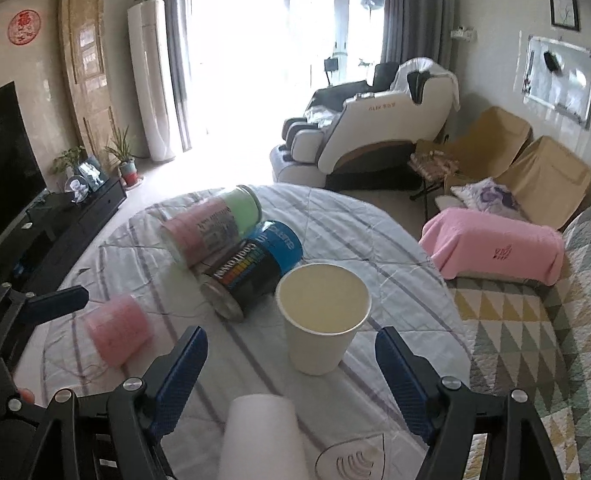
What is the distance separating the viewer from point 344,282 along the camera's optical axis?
21.8 cm

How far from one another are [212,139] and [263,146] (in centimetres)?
67.8

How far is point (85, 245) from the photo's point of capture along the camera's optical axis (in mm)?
1367

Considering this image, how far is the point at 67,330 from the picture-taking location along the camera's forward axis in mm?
235

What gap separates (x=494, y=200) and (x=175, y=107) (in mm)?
2696

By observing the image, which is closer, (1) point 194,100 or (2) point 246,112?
(1) point 194,100

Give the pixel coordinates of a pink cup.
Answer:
(118, 329)

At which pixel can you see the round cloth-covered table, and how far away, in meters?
[338, 225], 0.395 meters

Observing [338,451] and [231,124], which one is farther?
[231,124]

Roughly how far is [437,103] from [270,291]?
73.51 inches

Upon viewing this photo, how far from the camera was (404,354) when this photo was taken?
0.087 m

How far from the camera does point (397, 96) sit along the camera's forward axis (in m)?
1.431

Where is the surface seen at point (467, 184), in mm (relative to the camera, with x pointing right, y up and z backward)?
(835, 284, -1084)

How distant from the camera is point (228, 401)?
20.2cm

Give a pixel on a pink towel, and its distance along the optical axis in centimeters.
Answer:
(494, 242), 65.8 centimeters

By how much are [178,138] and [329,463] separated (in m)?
2.829

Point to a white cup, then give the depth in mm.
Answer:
(263, 454), 127 mm

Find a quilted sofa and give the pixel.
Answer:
[554,333]

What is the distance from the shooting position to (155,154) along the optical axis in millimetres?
2315

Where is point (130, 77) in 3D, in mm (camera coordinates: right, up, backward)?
(-1579, 1635, -1871)

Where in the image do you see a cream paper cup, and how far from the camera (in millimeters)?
(321,318), 221 millimeters

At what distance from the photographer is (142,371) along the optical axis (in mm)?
216

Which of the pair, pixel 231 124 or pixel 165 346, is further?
pixel 231 124
